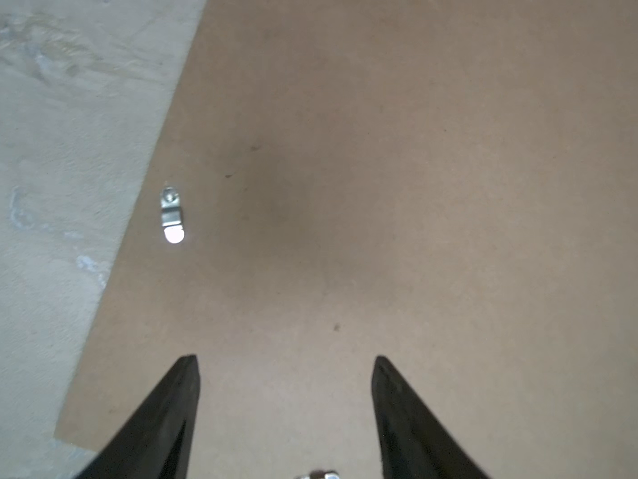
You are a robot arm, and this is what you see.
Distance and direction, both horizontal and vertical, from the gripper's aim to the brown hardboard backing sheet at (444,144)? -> 82 mm right and 45 mm up, then it's aligned.
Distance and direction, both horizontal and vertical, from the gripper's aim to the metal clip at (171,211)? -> 49 mm left and 22 mm up, then it's aligned.
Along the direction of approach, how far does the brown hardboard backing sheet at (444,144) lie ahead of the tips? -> Roughly 83 mm ahead of the tips.
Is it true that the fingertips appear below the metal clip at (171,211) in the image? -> Yes.
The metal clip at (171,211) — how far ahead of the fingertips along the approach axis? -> Around 61 mm forward.
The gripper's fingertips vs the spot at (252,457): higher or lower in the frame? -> In the frame, the gripper's fingertips appear higher than the spot at (252,457).
